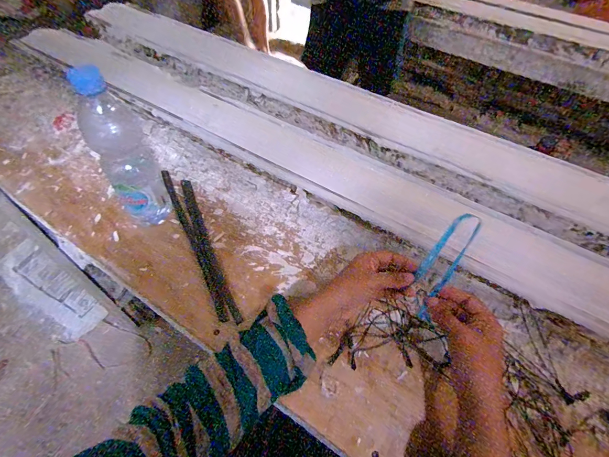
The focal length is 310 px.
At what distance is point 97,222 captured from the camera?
0.508m

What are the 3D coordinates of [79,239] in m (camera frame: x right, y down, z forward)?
(-0.357, 0.018, 0.493)

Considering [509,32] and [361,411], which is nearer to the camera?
[361,411]

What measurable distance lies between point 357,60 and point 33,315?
5.512ft

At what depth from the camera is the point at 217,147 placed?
601 mm

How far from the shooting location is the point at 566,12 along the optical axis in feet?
4.374

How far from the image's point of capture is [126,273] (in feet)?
1.561

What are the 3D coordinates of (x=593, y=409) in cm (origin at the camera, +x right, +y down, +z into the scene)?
(35.9, 22.4, 38.6)

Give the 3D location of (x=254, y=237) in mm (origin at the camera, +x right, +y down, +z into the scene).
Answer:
(-82, 15, 510)

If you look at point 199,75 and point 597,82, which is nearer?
point 199,75

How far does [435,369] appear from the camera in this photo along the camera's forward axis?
1.306 feet

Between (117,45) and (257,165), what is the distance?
652 mm

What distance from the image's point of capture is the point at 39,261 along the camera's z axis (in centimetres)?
136.0

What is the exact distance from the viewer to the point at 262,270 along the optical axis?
0.473m

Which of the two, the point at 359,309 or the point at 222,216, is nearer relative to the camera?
the point at 359,309

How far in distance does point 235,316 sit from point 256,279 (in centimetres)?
6.2

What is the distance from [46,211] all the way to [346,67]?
3.909 feet

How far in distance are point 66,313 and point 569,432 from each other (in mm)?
1563

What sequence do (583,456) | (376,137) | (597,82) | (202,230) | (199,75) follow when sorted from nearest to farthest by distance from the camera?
(583,456)
(202,230)
(376,137)
(199,75)
(597,82)

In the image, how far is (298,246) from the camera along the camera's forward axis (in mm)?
502

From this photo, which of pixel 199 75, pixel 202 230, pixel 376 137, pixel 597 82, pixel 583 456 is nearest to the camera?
pixel 583 456

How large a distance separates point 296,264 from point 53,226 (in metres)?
0.407

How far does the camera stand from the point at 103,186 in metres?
0.550
